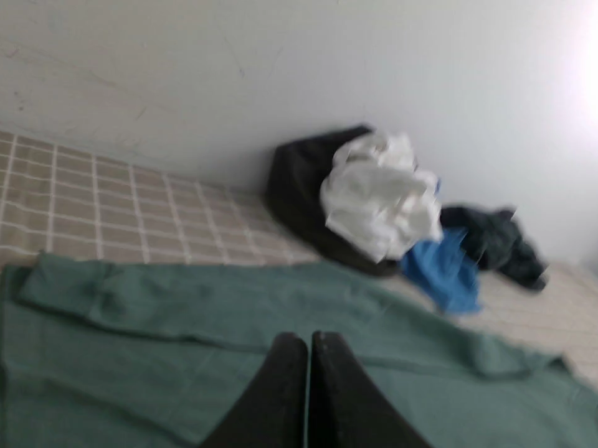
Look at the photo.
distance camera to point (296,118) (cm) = 85.3
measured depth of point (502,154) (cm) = 105.7
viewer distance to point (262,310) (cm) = 63.3
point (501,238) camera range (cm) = 107.1
